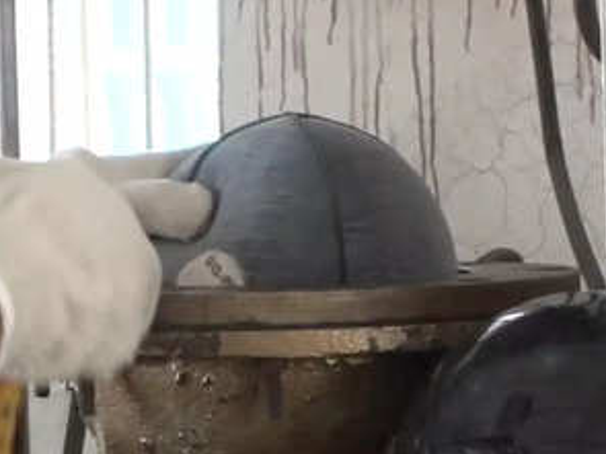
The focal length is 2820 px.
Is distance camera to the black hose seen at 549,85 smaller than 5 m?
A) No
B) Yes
B
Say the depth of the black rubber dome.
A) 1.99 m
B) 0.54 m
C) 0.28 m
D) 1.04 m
A
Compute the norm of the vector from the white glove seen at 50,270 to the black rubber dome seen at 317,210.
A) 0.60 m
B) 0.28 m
A
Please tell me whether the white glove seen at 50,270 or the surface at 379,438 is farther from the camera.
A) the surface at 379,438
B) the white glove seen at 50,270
A
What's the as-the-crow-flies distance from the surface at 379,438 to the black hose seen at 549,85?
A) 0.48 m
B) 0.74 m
A
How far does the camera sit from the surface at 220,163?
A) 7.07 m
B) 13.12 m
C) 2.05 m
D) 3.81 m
C
